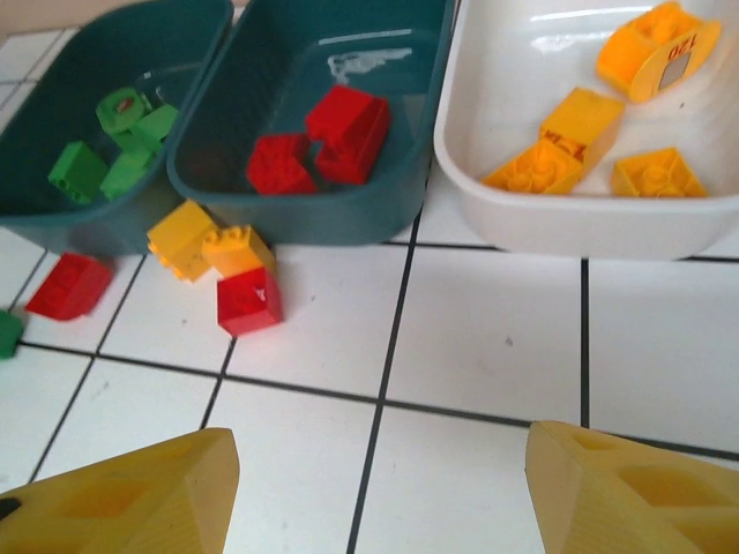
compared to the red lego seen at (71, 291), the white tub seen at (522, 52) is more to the right in this shot.
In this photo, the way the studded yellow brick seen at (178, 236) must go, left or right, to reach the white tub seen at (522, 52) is right.
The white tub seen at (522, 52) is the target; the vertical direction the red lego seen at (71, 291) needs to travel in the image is up.
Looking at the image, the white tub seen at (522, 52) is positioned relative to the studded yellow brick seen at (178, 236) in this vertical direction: up.
